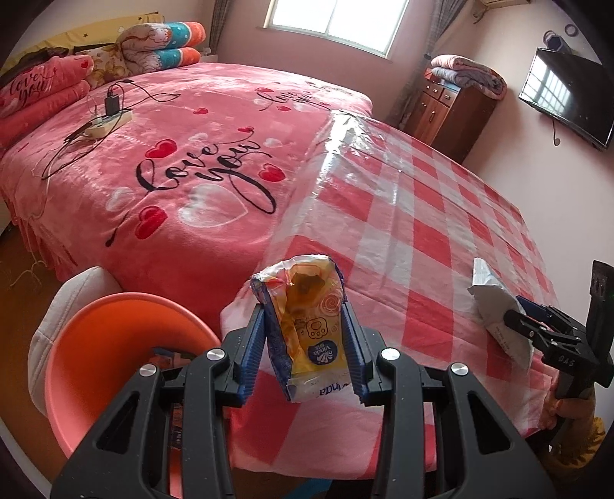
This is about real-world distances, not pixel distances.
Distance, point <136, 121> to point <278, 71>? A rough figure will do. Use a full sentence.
A string stretched from point <136, 121> to point <278, 71> would measure 1281 mm.
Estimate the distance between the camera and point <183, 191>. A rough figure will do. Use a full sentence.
Along the camera's viewing axis, point <183, 191> is 334 mm out.
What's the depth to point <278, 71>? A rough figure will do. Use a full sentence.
From the lens, point <278, 71> is about 1345 mm away.
